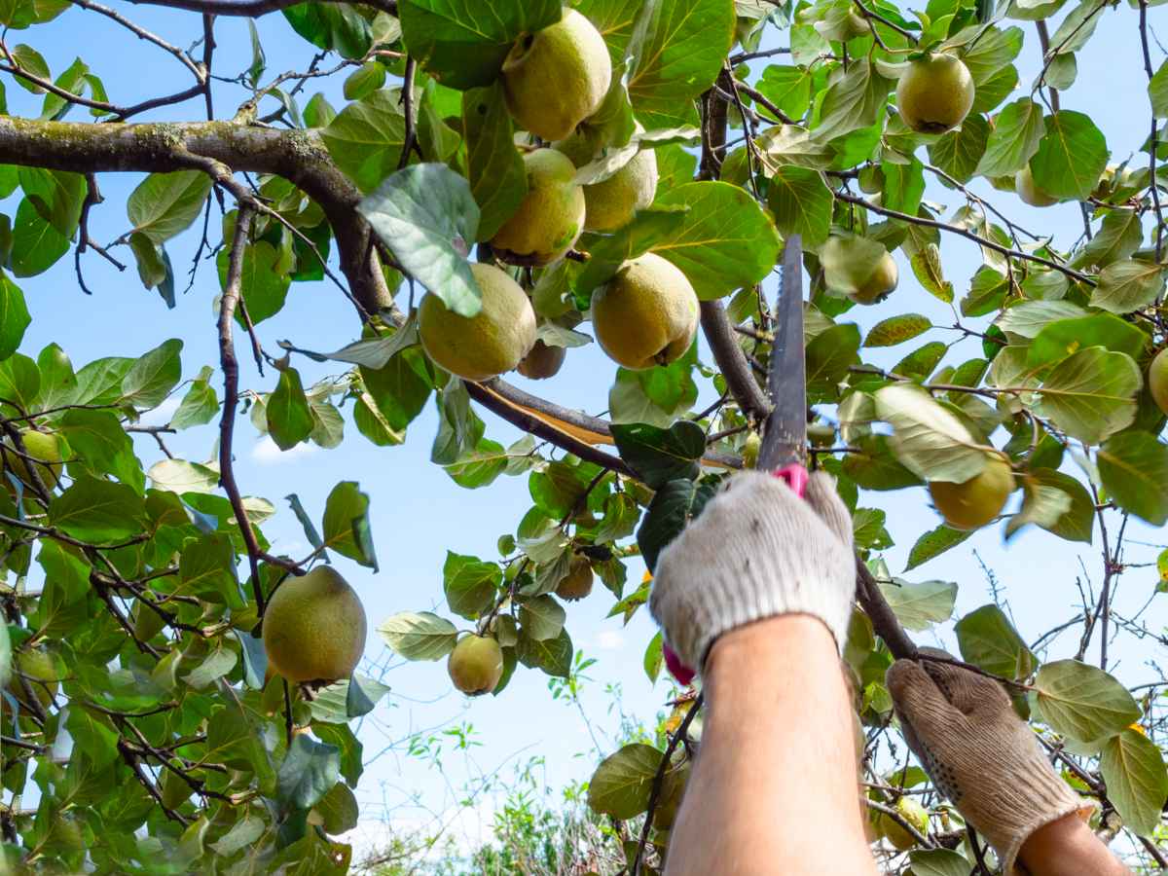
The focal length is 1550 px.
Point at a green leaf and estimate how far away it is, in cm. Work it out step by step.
Position in the image: (492, 158)
Endpoints: (485, 88), (492, 236)
Size in the image = √((492 − 485)² + (236 − 88)²) = 148 px
Actual size ≈ 7.8 cm
Depth = focal length × actual size ÷ size in the image = 1550 × 7.8 ÷ 148 = 81.7 cm
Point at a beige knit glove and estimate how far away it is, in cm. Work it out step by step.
Position in the image: (757, 563)
Endpoints: (652, 612), (851, 519)
Size in the image = √((851 − 652)² + (612 − 519)²) = 220 px
Actual size ≈ 12.1 cm
Depth = focal length × actual size ÷ size in the image = 1550 × 12.1 ÷ 220 = 85.2 cm
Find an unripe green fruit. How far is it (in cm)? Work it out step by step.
Position in the image: (557, 76)
Endpoints: (529, 129), (586, 18)
Size in the image = √((586 − 529)² + (129 − 18)²) = 125 px
Actual size ≈ 6.5 cm
Depth = focal length × actual size ÷ size in the image = 1550 × 6.5 ÷ 125 = 80.6 cm
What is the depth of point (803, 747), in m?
0.732
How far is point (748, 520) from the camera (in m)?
0.868
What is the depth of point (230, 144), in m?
1.080
